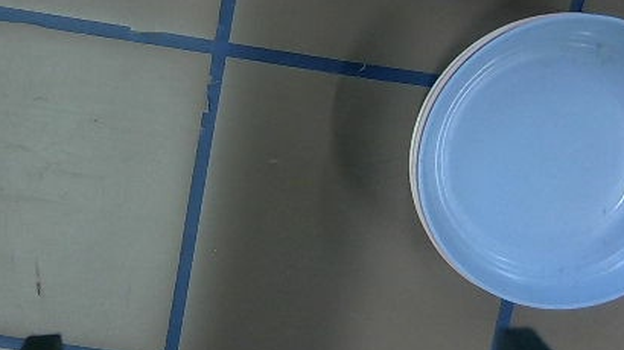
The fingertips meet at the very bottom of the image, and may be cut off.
The TCP must translate sideways to align with the blue plate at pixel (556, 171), by twenty-three centimetres right.
Ignoring sideways offset, the blue plate is ahead of the fingertips along the gripper's pointing direction by thirty-four centimetres.
